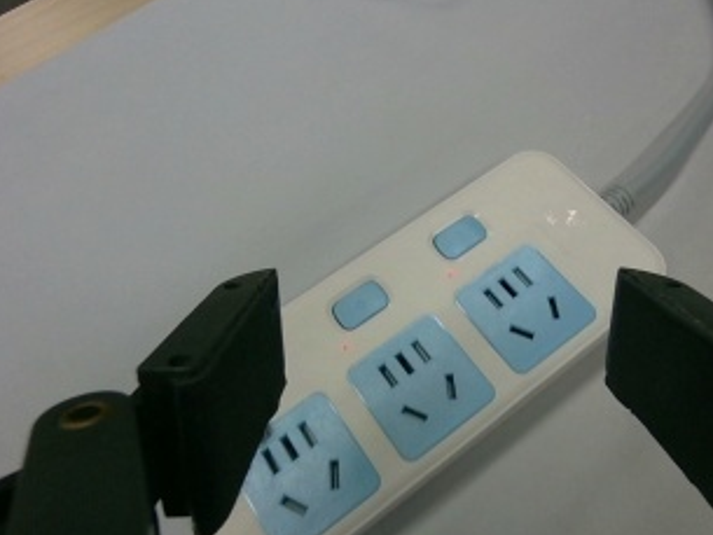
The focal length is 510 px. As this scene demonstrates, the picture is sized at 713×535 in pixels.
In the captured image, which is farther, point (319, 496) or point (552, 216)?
point (552, 216)

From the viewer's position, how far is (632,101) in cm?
22.8

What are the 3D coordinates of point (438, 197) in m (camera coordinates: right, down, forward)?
(0.036, -0.031, 0.219)

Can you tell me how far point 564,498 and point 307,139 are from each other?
0.185 meters

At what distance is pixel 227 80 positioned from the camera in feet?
0.882

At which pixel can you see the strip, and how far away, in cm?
[426, 372], 15.5 cm

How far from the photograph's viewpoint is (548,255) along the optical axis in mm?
167

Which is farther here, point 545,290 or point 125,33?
point 125,33

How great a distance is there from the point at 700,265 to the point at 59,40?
1.201 ft

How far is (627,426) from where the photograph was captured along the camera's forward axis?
0.547 feet

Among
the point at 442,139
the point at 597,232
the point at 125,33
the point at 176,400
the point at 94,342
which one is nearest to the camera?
the point at 176,400

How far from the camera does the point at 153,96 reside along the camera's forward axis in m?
0.270

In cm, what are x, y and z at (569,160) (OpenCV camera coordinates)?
(9.5, -4.8, 21.8)

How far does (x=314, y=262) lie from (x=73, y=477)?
158 millimetres

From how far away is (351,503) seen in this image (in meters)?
0.142

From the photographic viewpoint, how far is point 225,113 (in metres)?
0.258

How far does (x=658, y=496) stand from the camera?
0.511 ft

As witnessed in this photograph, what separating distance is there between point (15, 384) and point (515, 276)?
192 millimetres
